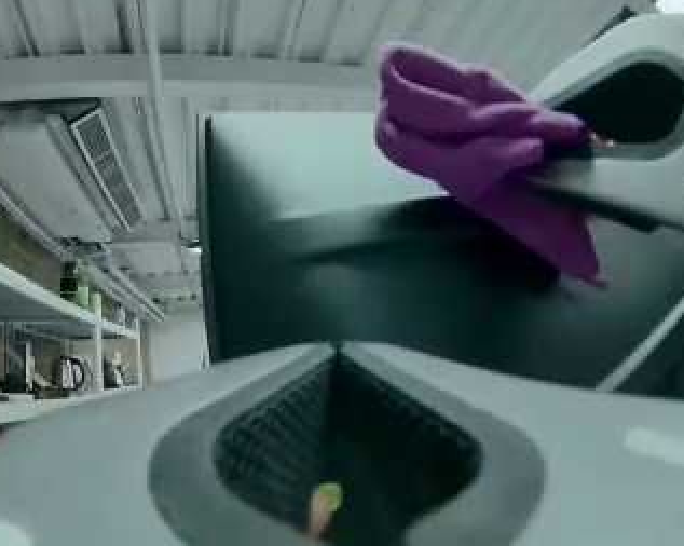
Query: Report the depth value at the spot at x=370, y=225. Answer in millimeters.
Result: approx. 164 mm
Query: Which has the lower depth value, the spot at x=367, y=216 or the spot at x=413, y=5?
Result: the spot at x=367, y=216
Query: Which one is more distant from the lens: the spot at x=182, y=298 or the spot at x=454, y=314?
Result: the spot at x=182, y=298
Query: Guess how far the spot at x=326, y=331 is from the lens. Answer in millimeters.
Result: approx. 153 mm
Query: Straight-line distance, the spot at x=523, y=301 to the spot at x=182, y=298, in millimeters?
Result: approx. 3513 mm
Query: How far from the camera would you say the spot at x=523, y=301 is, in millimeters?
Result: approx. 161 mm
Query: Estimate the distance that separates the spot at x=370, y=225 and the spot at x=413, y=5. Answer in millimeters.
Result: approx. 1615 mm
